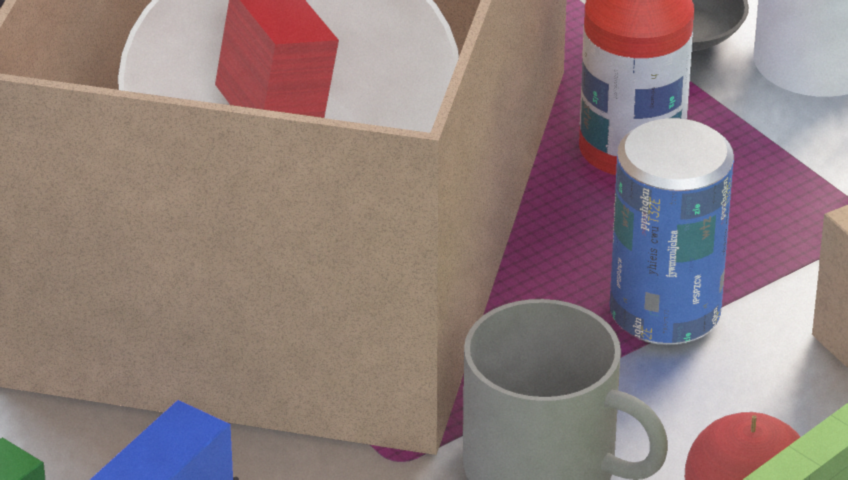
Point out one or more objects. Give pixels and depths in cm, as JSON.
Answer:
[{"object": "block", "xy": [276, 57], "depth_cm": 176.8}]

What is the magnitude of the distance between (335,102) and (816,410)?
0.340 m

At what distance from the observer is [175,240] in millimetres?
1690

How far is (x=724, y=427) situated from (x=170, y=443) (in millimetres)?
299

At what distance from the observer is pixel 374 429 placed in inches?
68.61

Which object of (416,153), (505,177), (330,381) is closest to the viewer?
(416,153)

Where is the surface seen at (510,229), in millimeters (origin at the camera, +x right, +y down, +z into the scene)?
(53, -6, 1900)

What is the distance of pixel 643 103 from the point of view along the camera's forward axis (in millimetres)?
1910

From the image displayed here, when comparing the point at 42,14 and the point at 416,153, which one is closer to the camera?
the point at 416,153

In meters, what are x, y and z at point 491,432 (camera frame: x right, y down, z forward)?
(0.037, 0.104, 1.684)

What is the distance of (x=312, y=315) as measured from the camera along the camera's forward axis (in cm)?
170.1

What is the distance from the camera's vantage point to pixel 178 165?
1.657 metres

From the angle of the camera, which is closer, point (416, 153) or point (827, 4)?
point (416, 153)

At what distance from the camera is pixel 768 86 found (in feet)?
6.639

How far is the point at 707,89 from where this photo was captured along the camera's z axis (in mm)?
2021

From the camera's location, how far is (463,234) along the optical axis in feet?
5.669

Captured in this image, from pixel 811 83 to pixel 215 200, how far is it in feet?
1.660

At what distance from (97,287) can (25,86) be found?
13.6 centimetres
